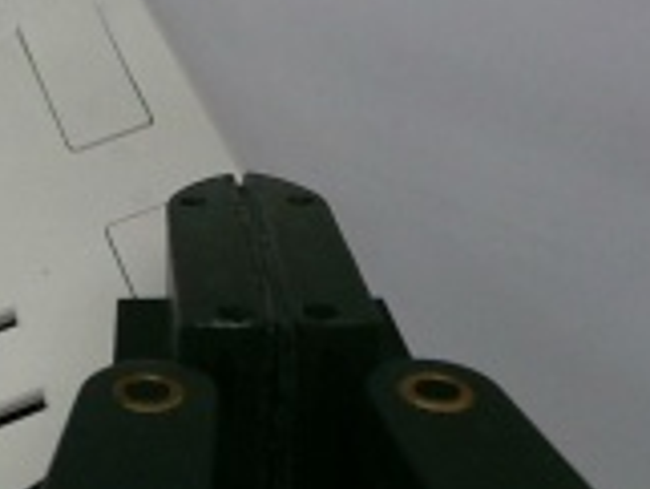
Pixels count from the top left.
The camera depth at the spot at (357, 115) is 168 mm.
Of the spot at (260, 70) and the spot at (284, 252), the more distant from the viewpoint is the spot at (260, 70).
The spot at (603, 183) appears at a camera distance of 164 mm.
